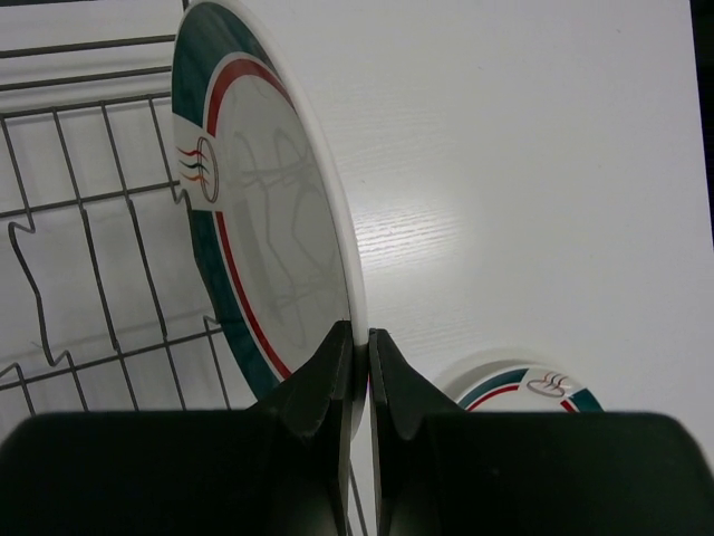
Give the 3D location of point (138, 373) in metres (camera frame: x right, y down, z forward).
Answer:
(-0.169, 0.075, 0.326)

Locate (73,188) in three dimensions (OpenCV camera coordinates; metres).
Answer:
(-0.207, -0.061, 0.309)

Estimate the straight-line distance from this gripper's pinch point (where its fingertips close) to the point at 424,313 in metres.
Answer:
0.241

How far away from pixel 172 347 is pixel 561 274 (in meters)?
0.350

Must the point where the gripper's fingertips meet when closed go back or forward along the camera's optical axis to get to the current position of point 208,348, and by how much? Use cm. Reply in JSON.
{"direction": "forward", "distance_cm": 18.8}

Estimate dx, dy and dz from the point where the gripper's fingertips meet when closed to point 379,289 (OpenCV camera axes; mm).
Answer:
(15, -8, 223)

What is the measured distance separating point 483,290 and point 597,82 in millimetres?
234

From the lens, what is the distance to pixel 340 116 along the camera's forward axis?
35.8cm

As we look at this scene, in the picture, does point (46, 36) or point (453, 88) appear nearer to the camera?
point (46, 36)

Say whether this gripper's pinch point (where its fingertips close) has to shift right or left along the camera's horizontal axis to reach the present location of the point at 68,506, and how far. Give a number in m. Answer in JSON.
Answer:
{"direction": "left", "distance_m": 0.017}

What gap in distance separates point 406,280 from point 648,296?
0.877 ft

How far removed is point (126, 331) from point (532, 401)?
0.358 metres

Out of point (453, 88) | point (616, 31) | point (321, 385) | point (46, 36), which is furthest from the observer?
point (616, 31)

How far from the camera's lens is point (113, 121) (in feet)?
1.028

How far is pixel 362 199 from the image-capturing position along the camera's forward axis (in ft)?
1.197

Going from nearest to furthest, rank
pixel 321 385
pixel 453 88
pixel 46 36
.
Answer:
pixel 321 385
pixel 46 36
pixel 453 88

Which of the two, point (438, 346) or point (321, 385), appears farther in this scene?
point (438, 346)

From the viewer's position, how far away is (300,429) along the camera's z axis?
67mm

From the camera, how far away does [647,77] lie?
436mm

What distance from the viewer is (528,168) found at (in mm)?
404

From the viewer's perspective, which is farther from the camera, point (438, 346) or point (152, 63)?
point (438, 346)

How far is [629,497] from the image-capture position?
0.098 ft

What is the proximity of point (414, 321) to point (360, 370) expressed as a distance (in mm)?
261

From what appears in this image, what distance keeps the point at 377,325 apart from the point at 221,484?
342 millimetres

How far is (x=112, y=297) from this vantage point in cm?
31.9

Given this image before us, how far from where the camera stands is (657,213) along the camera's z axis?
17.60 inches

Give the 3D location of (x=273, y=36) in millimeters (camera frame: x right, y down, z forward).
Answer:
(-72, -186, 342)
